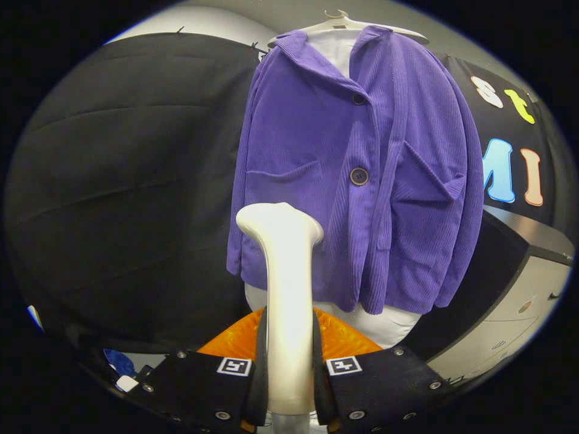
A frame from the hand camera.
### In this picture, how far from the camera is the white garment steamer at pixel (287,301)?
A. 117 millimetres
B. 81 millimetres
A

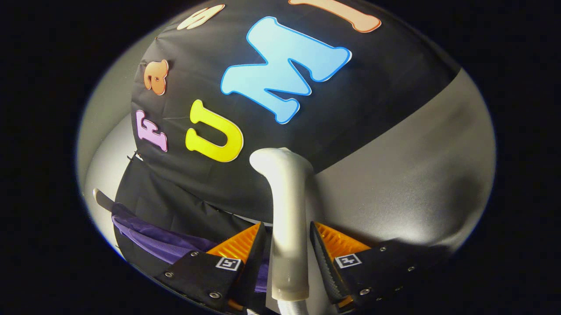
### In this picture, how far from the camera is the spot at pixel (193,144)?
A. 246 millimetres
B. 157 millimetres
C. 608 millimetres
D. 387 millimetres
C

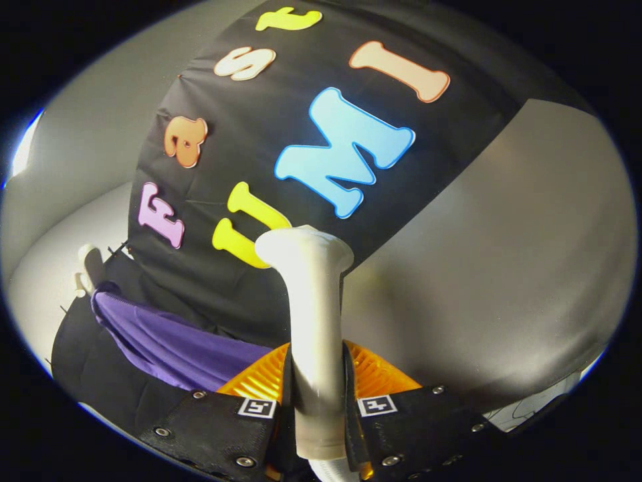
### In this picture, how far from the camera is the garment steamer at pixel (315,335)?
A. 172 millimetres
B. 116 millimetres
B

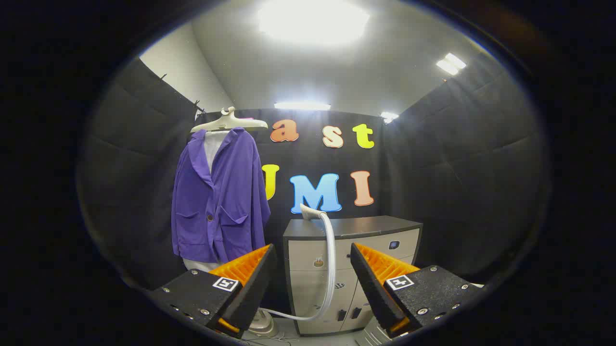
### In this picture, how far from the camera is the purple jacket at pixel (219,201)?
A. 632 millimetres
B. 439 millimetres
B

